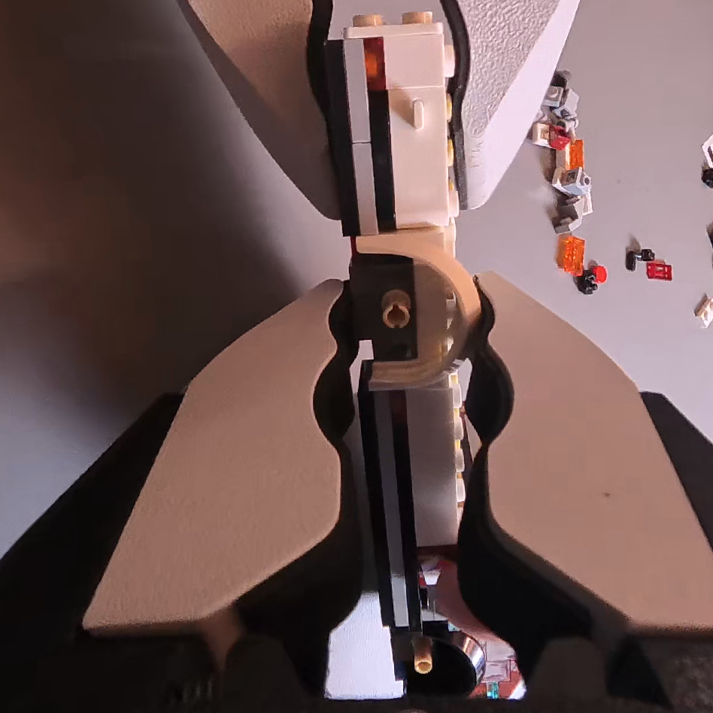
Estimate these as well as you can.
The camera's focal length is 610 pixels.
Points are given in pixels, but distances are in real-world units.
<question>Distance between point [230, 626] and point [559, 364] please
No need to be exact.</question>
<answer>6cm.</answer>
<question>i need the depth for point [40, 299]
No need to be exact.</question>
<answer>17cm.</answer>
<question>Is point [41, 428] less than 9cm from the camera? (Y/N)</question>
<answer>N.</answer>
